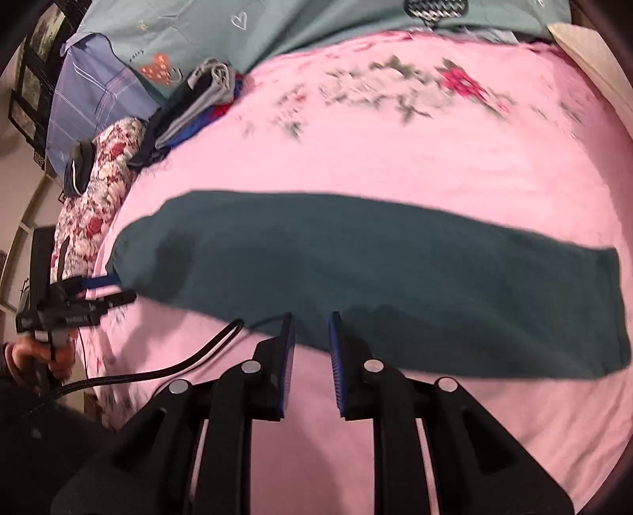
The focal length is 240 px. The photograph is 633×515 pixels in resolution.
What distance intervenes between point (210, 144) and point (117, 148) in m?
0.51

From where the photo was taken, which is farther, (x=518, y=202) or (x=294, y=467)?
(x=518, y=202)

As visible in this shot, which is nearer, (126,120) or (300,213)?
(300,213)

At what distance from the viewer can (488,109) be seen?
192 millimetres

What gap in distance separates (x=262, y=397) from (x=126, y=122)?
0.99 metres

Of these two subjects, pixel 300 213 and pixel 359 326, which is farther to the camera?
pixel 300 213

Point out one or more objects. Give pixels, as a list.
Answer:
- black cable (160, 375)

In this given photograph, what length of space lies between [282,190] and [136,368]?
296 millimetres

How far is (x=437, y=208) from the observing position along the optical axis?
17.0 cm

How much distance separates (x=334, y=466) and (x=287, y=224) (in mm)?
196

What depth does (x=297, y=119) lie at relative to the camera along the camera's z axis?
1.024ft

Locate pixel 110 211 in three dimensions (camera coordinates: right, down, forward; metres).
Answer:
(-0.661, -0.153, 0.576)

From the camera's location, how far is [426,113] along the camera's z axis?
21.9 cm

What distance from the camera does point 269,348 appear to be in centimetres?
9.6

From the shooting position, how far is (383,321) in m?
0.15

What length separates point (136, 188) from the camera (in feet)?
1.88

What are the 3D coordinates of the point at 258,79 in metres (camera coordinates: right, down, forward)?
(-0.128, -0.422, 0.448)

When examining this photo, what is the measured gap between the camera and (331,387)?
0.14 m
